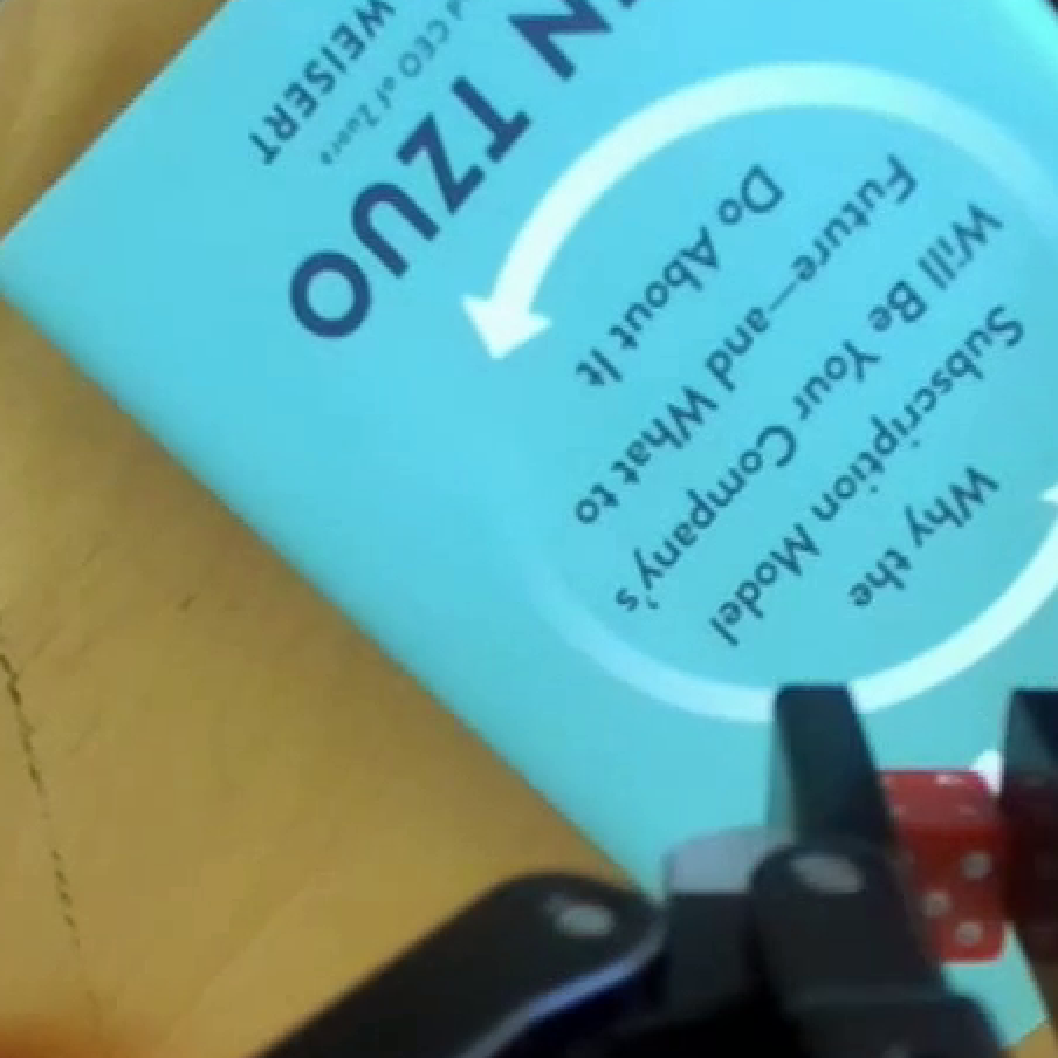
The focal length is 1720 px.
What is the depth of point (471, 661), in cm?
30.8
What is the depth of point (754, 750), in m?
0.318
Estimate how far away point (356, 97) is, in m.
0.279
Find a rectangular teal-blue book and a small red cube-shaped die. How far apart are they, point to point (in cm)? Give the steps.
Rectangular teal-blue book: pixel (640, 260), depth: about 29.1 cm
Small red cube-shaped die: pixel (951, 846), depth: about 16.3 cm
Difference across the image: about 8.8 cm
Depth difference = 29.1 - 16.3 = 12.8 cm
Total distance = sqrt(difference across the image^2 + depth difference^2) = sqrt(8.8^2 + 12.8^2) = 15.5 cm
